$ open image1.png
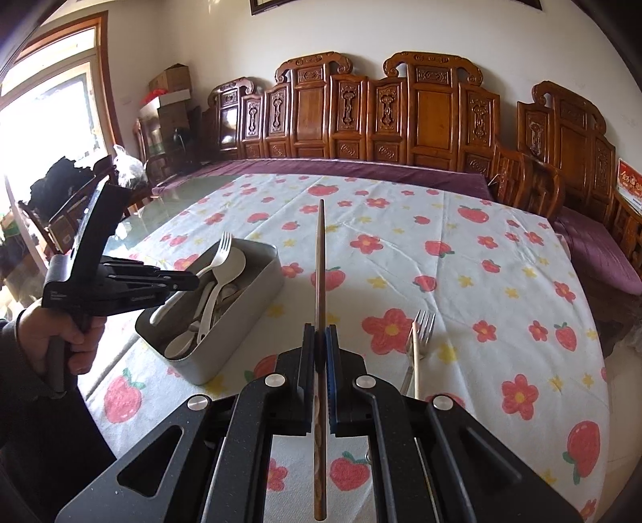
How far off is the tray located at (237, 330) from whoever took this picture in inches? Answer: 10.7
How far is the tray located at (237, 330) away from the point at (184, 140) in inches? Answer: 74.4
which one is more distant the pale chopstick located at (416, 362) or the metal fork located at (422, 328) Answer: metal fork
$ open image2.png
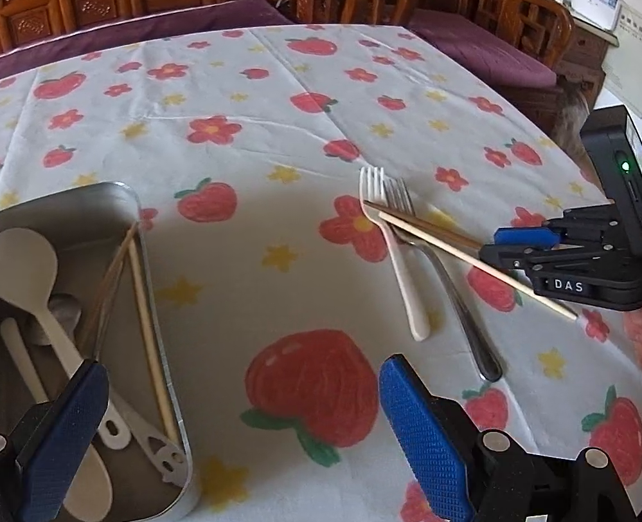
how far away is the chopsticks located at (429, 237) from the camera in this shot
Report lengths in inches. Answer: 12.0
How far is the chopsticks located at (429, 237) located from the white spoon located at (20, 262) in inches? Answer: 11.9
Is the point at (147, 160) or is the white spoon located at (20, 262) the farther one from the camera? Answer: point at (147, 160)
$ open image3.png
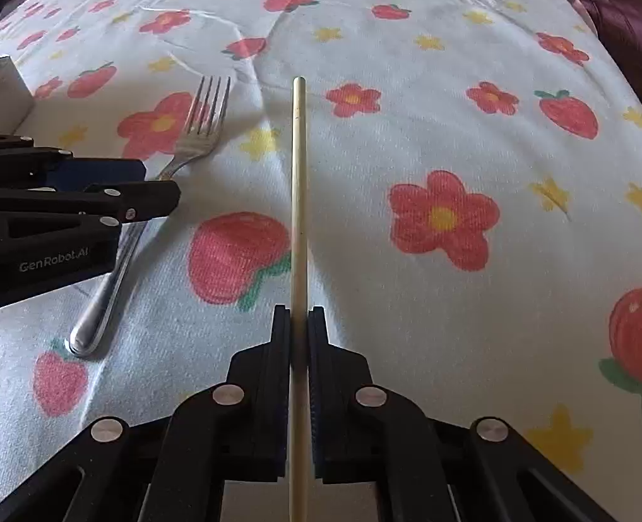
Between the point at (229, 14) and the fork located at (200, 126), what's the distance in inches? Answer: 6.9
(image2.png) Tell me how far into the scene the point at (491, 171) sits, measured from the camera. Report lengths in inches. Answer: 15.4
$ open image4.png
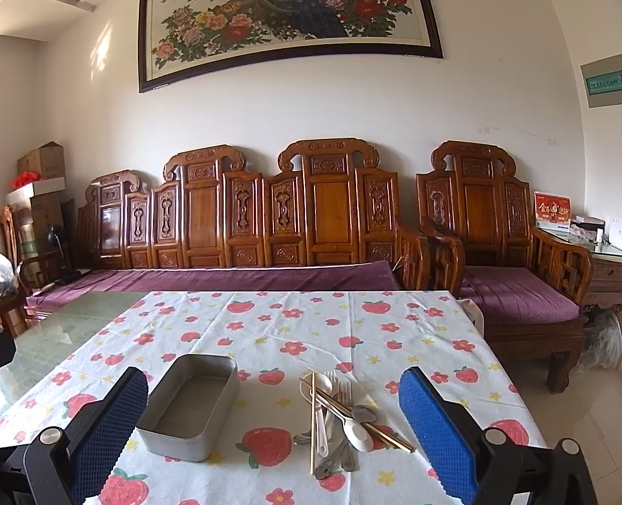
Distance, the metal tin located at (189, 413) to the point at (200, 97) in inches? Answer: 66.4
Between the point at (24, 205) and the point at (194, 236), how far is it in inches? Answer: 50.9
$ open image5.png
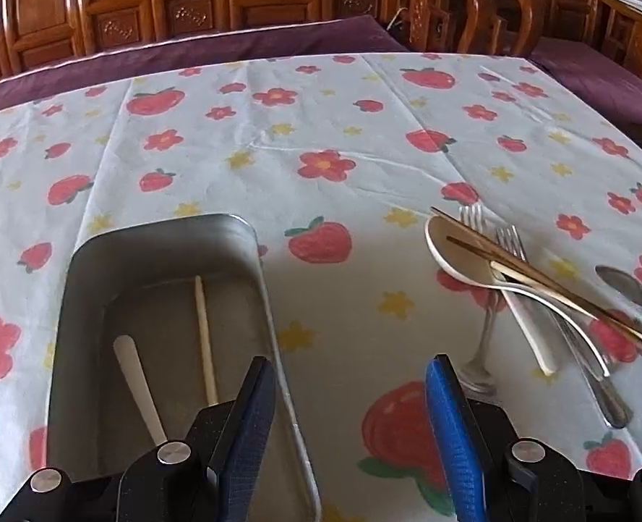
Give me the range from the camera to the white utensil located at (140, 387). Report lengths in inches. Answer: 9.4
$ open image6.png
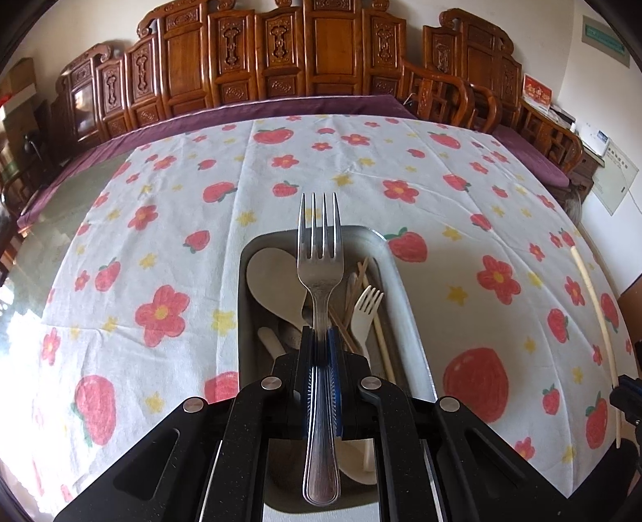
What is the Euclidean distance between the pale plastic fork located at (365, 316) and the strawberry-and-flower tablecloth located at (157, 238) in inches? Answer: 10.7
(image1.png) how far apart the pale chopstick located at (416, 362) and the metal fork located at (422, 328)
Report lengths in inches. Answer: 2.2
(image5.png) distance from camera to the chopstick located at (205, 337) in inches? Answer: 10.8
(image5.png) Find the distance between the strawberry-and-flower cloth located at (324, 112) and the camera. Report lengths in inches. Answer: 19.5
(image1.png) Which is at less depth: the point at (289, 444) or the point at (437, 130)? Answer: point at (289, 444)
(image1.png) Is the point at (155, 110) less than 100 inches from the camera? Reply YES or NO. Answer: YES
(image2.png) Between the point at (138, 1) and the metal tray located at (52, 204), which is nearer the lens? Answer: metal tray located at (52, 204)
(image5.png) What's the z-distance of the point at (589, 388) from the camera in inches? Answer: 9.6
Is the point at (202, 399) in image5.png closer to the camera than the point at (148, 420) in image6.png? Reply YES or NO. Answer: NO
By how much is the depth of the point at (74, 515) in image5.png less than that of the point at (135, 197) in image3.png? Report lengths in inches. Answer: 3.4
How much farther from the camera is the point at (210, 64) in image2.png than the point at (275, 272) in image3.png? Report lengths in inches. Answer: 12.0
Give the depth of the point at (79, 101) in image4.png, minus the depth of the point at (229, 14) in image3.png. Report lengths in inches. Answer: 50.9
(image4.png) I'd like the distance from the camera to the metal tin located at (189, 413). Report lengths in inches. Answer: 17.1
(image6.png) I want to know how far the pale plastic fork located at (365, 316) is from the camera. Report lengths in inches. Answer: 8.1
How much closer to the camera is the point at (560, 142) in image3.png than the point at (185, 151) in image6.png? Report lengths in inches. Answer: 9.1
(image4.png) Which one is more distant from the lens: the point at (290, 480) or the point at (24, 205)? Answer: point at (24, 205)
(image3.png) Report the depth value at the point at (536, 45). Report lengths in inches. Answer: 10.2
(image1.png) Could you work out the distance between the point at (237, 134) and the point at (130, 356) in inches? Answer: 67.4
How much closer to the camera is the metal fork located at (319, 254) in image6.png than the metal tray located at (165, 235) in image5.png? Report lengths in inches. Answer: 5.1
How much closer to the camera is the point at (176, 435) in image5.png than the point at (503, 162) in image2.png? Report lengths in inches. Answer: 7.2
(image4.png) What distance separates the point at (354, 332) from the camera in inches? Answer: 27.5
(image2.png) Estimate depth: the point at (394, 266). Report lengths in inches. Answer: 11.3
